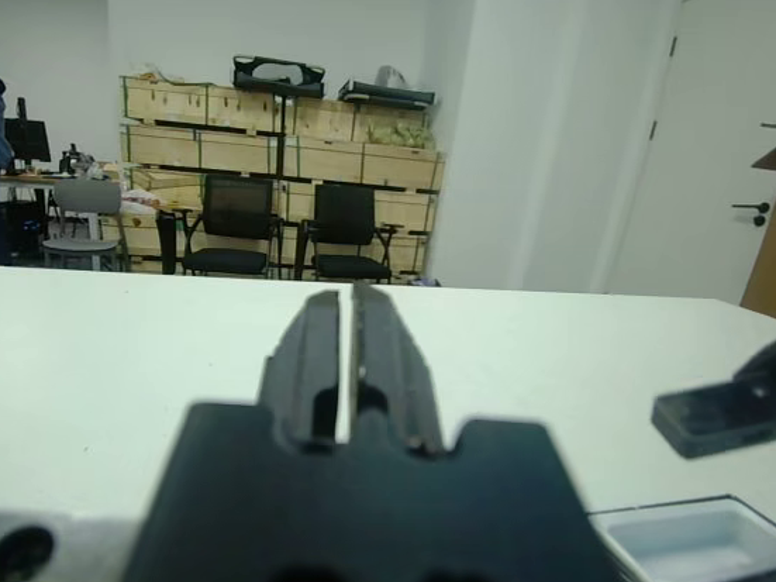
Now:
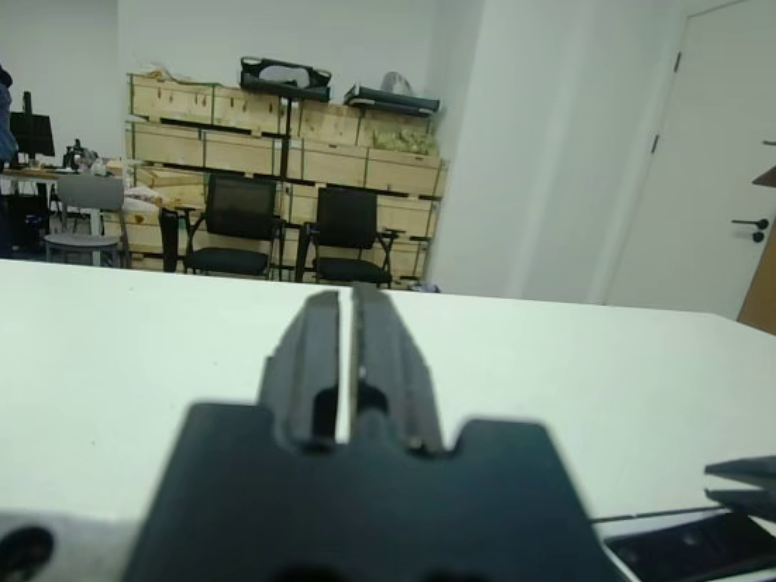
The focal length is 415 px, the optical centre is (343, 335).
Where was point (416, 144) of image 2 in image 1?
[412, 138]
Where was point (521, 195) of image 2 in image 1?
[519, 186]
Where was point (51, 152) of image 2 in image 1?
[47, 158]
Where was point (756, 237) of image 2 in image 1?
[758, 221]
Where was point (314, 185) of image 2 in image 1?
[311, 182]
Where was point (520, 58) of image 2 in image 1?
[514, 48]
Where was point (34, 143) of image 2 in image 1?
[30, 148]
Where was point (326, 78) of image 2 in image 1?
[319, 74]
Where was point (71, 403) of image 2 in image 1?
[68, 409]
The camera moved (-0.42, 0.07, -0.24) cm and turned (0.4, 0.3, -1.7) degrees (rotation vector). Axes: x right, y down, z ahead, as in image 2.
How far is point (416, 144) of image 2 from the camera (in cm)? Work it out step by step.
In image 1: (412, 138)
Lens distortion: small
With the camera's turn undone = (412, 138) rotated by (-0.4, -0.3, 1.7) degrees = (415, 144)
Parallax in x = 415 - 416 = -1 px, too small to triangulate
Estimated depth ≈ 268.1 cm
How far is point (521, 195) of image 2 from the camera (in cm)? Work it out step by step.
In image 1: (519, 186)
Lens distortion: small
With the camera's turn undone = (519, 186) rotated by (-0.4, -0.3, 1.7) degrees = (520, 195)
Parallax in x = 520 - 521 = -1 px, too small to triangulate
Estimated depth ≈ 248.1 cm
